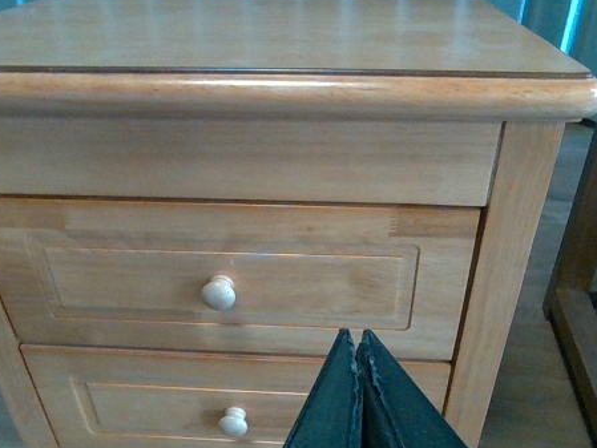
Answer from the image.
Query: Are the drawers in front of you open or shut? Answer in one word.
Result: Shut
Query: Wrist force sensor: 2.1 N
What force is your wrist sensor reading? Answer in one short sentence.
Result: My wrist force sensor reads 2.1 N.
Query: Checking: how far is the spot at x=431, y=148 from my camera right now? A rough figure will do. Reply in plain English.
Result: The spot at x=431, y=148 sits 334 millimetres from the camera.
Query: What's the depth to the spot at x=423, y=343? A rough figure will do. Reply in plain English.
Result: The spot at x=423, y=343 is at a depth of 427 millimetres.
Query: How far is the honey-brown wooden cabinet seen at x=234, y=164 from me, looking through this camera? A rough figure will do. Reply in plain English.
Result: The range from the camera to the honey-brown wooden cabinet seen at x=234, y=164 is 346 millimetres.
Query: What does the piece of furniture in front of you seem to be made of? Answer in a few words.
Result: Light varnished wood
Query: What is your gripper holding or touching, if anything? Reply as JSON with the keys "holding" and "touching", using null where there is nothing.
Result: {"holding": null, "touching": null}
